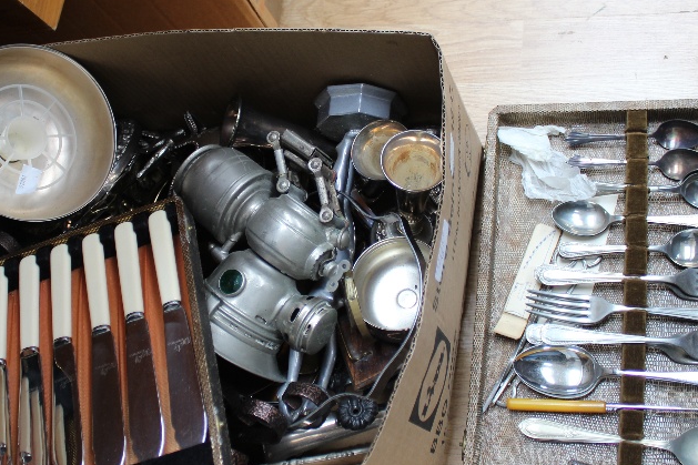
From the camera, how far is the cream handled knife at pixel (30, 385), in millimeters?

1003 millimeters

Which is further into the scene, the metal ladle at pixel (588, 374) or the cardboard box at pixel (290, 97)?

the cardboard box

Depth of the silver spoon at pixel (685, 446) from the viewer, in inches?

38.4 inches

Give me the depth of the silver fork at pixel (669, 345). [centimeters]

101.1 centimeters

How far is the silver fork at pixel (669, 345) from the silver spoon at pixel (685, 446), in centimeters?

8.3 centimeters

